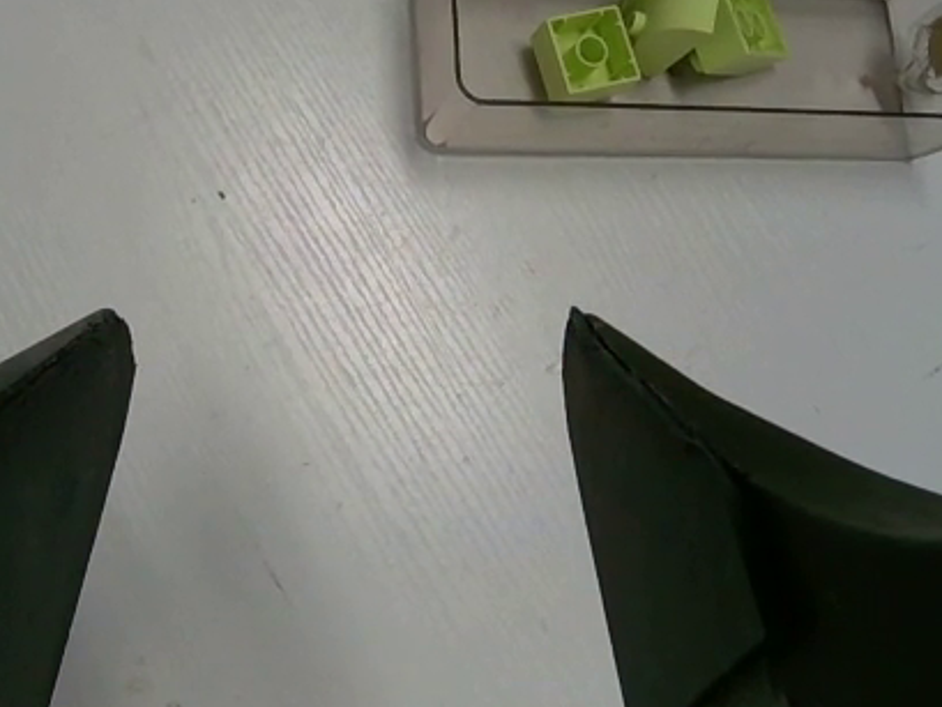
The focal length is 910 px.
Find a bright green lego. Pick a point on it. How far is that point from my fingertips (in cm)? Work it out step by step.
Where the fingertips would meet: at (344, 335), depth ≈ 14.9 cm
Bright green lego: at (583, 49), depth ≈ 36.3 cm
Ahead = object depth - fingertip depth = 36.3 - 14.9 = 21.4 cm
Right of the fingertips ≈ 8.7 cm
Down from the fingertips ≈ -9.1 cm
Total distance = sqrt(ahead^2 + right^2 + down^2) = sqrt(21.4^2 + 8.7^2 + (-9.1)^2) = 24.8 cm
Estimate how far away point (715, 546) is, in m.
0.08
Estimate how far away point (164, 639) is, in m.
0.31
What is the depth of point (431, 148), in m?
0.36
